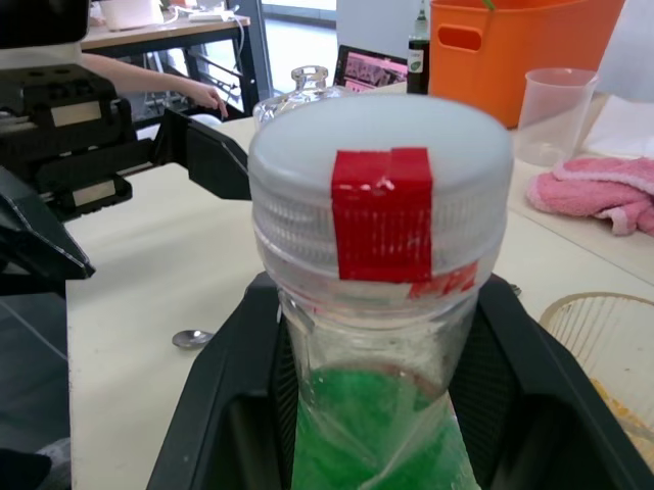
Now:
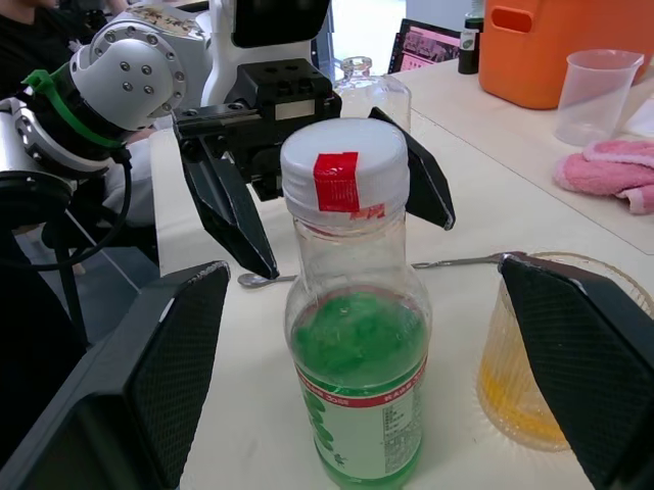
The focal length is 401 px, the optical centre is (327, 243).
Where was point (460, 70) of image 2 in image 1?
[408, 93]
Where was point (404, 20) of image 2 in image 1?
[341, 47]
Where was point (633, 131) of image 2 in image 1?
[591, 149]
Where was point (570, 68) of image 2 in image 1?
[529, 85]
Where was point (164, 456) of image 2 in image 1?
on the gripper
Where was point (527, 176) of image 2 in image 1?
hidden
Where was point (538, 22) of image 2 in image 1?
[487, 40]
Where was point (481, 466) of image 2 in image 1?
out of view
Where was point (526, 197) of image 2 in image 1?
hidden
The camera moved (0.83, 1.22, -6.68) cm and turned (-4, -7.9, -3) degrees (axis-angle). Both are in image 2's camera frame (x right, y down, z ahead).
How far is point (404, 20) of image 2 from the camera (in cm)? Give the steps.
In image 1: (341, 47)
Lens distortion: small
Corrected for the turn = (341, 47) rotated by (4, 7.9, 3) degrees = (410, 10)
Disparity in y = 10 − 20 = -10 px
Pixels from centre = 10 − 243 = -233 px
Depth = (focal length × move down − pixels from centre × move ahead) / disparity = (401 × 1.22 − (-233) × (-6.68)) / (-10) = (489.22 − 1556.44) / (-10) = -1067.22 / (-10) = 106.7 cm
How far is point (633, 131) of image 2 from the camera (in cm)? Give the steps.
In image 1: (591, 149)
Lens distortion: small
Corrected for the turn = (591, 149) rotated by (4, 7.9, 3) degrees = (691, 124)
Disparity in x = 691 − 633 = 58 px
Pixels from centre = 691 − 327 = 364 px
Depth = (focal length × move right − pixels from centre × move ahead) / disparity = (401 × 0.83 − 364 × (-6.68)) / 58 = (332.83 − (-2431.52)) / 58 = 2764.35 / 58 = 47.7 cm
